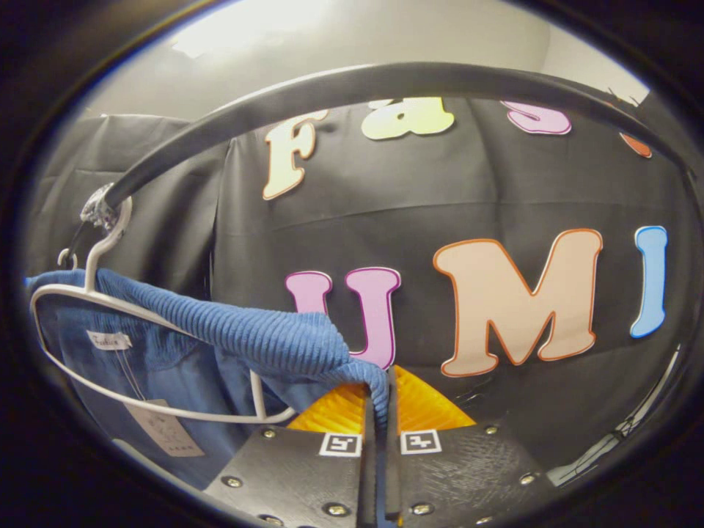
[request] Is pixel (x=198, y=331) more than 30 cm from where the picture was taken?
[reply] No.
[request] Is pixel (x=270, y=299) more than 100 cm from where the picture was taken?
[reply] No.
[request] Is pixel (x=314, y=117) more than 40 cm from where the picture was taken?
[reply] Yes.
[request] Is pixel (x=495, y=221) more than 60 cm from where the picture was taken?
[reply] No.
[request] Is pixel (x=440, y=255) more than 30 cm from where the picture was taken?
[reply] Yes.
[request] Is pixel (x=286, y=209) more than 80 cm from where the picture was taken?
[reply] No.
